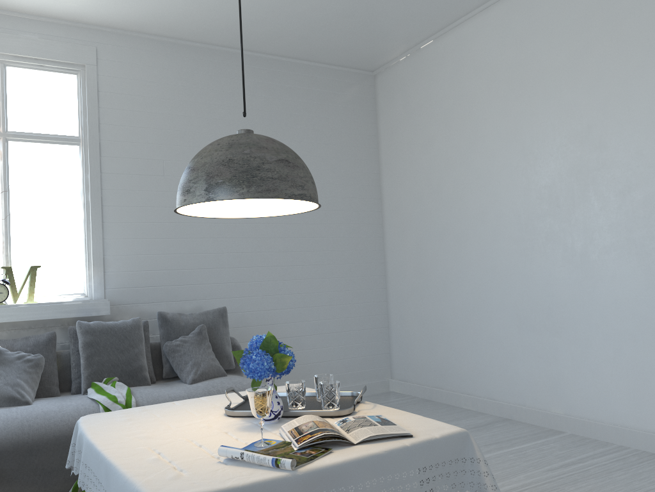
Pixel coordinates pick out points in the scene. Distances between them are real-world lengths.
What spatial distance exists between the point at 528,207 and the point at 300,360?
2.74 metres

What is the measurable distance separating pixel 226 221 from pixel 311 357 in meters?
1.69

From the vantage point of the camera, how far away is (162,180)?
17.5ft

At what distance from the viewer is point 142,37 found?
17.5ft

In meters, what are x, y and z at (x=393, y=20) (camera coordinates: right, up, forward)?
(0.62, 2.20, 5.30)

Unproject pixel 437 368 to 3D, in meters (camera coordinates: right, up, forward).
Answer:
(1.12, -1.14, 5.78)

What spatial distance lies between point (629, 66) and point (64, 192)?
460 cm

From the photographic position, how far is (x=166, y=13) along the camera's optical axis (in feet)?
16.2

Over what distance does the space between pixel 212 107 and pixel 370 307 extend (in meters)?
2.73

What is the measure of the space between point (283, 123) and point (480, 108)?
2.04m

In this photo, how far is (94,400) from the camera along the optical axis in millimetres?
3960

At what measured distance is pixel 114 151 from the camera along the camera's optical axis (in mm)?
5134

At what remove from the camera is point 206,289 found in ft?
18.0

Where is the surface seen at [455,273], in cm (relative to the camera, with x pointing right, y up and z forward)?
(124, -16, 553)

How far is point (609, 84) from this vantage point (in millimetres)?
4091

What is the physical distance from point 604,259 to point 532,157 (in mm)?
1054

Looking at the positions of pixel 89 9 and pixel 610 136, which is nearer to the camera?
pixel 610 136

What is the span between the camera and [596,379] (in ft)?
13.9

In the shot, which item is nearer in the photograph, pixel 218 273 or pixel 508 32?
pixel 508 32

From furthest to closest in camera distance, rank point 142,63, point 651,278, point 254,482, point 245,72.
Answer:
1. point 245,72
2. point 142,63
3. point 651,278
4. point 254,482

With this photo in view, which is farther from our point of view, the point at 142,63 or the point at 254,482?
the point at 142,63

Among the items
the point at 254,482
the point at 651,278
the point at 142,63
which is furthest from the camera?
the point at 142,63

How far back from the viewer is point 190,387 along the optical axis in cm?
432
